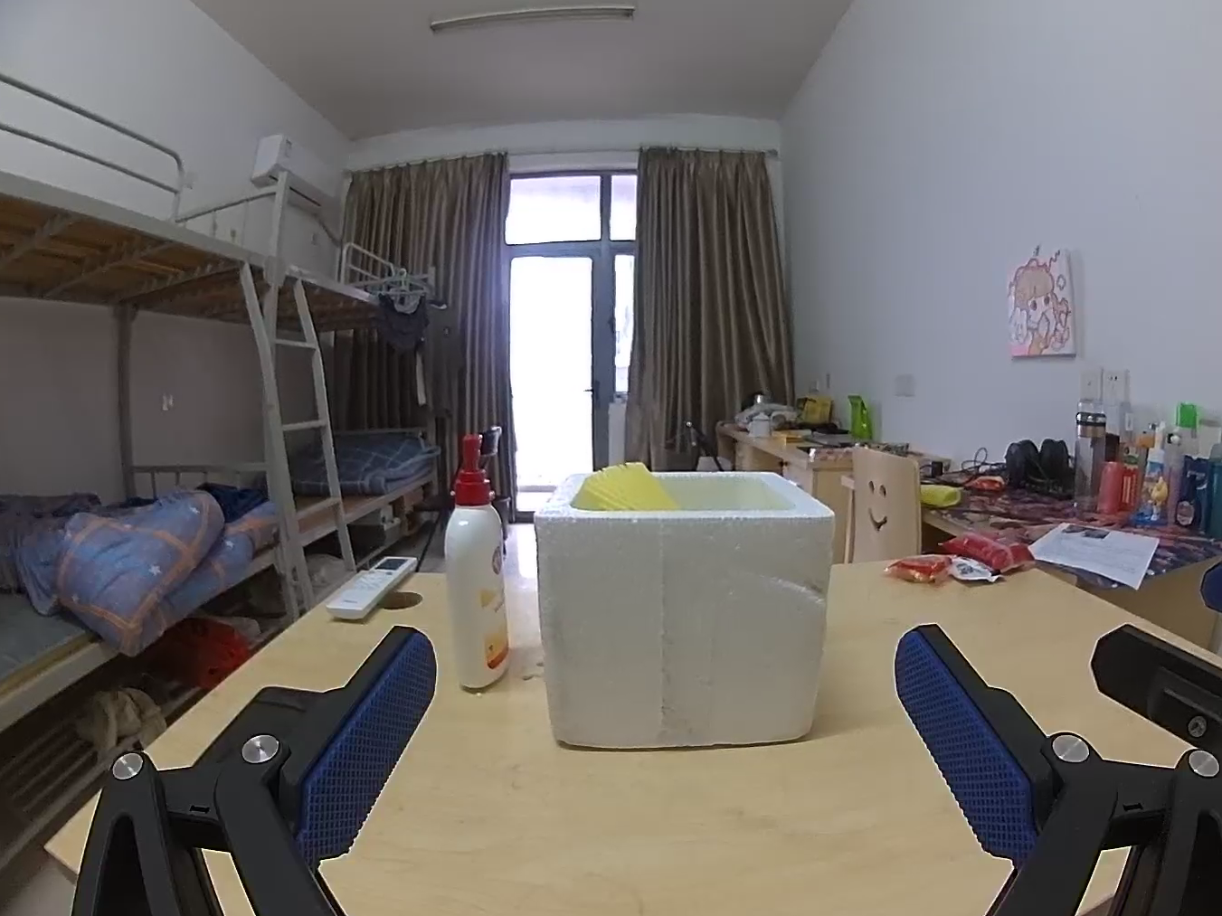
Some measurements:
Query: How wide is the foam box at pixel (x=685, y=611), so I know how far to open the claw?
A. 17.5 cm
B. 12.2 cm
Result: A.
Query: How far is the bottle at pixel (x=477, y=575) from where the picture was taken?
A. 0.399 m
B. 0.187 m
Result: A.
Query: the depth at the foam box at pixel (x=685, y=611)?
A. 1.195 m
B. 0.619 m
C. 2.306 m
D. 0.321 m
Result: D.
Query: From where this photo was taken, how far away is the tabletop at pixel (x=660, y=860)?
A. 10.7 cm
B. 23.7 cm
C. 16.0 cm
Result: B.
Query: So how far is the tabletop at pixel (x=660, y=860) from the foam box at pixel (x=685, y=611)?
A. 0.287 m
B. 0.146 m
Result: B.
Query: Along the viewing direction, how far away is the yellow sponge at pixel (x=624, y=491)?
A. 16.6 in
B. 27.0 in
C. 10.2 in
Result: A.
